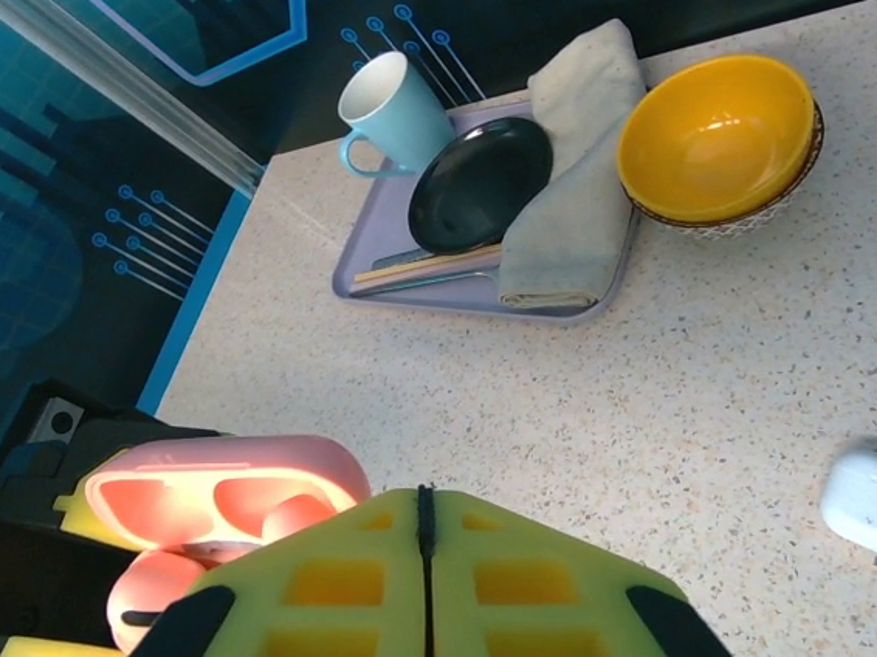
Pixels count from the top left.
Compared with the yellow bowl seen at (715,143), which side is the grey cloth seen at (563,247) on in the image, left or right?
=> left
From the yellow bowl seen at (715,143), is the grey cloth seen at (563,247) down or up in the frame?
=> down
